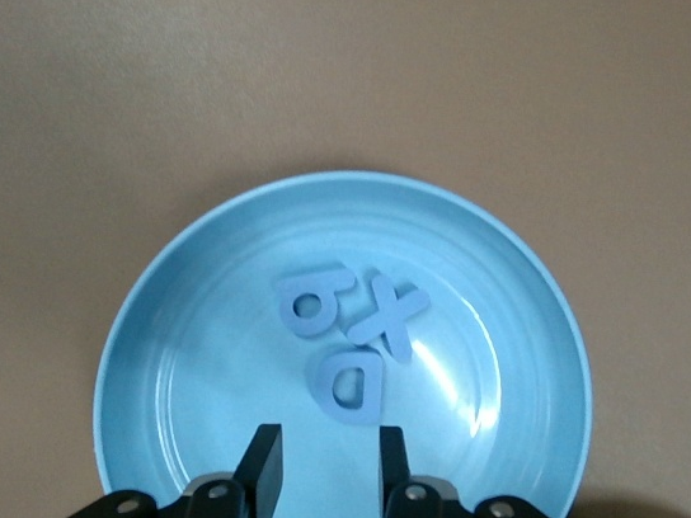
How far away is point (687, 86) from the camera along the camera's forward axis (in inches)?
8.63

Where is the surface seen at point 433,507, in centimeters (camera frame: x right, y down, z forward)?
(2.0, 5.7, 11.0)

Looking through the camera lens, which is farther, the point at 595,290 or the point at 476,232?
the point at 595,290

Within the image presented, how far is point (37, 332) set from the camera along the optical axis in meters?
0.209

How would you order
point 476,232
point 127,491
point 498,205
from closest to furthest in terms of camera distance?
point 127,491, point 476,232, point 498,205

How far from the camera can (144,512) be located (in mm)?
107

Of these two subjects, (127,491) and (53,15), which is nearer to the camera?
(127,491)

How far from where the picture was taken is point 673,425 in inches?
8.87

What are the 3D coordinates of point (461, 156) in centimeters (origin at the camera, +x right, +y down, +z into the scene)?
(5.1, -4.4, 21.5)

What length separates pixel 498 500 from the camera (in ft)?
0.355

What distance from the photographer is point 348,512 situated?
0.213m

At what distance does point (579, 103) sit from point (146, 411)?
0.227m

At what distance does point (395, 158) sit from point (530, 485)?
0.501 feet

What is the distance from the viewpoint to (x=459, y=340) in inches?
8.36

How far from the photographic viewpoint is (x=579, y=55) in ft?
0.709

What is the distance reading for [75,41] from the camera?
205 millimetres

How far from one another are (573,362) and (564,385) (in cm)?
1.1

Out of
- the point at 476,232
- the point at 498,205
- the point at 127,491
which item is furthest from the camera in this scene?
the point at 498,205

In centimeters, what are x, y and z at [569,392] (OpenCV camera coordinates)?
(9.3, 5.5, 19.8)

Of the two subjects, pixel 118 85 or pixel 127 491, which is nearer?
pixel 127 491

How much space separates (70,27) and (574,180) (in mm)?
222

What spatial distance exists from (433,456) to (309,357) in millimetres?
71

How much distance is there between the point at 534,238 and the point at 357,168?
8.5 cm
